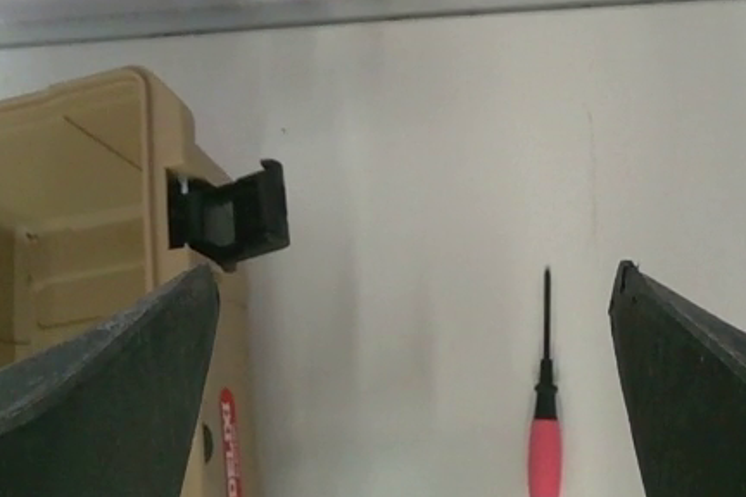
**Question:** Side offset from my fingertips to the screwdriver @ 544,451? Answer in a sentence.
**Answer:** Centering the tool tip on the screwdriver @ 544,451 calls for a sideways translation of 8.4 centimetres to the right.

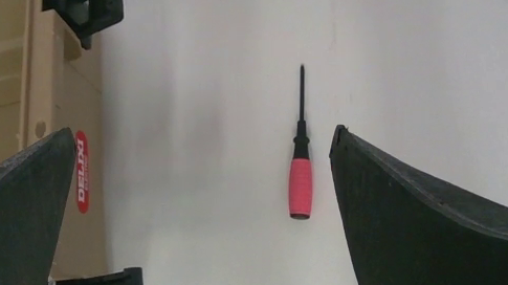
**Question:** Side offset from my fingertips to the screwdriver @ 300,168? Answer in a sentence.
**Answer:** Centering the tool tip on the screwdriver @ 300,168 calls for a sideways translation of 9.0 centimetres to the right.

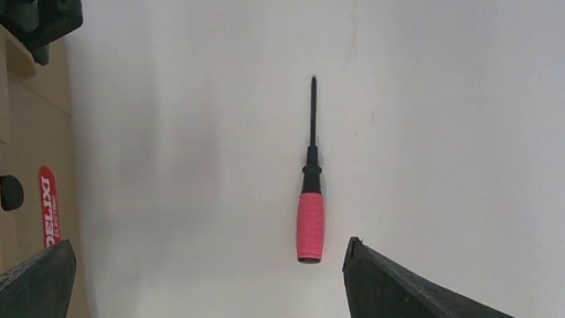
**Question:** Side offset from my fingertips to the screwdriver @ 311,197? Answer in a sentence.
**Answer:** Centering the tool tip on the screwdriver @ 311,197 calls for a sideways translation of 8.0 centimetres to the right.

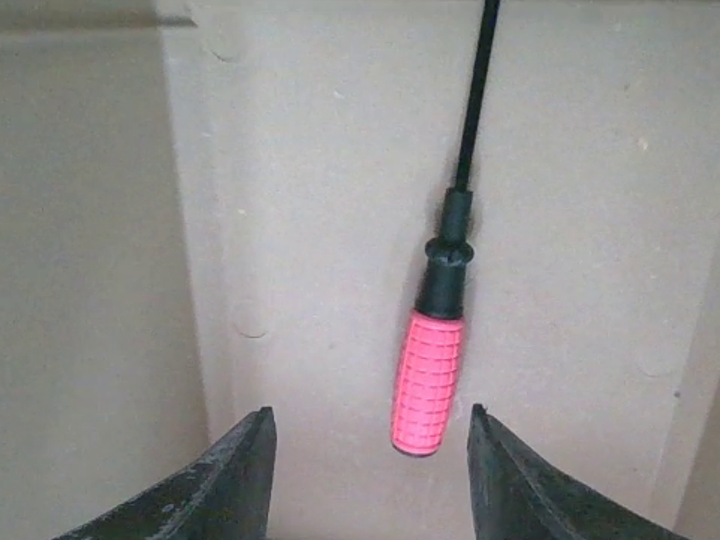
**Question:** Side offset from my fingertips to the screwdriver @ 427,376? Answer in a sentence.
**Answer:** Centering the tool tip on the screwdriver @ 427,376 calls for a sideways translation of 1.9 centimetres to the right.

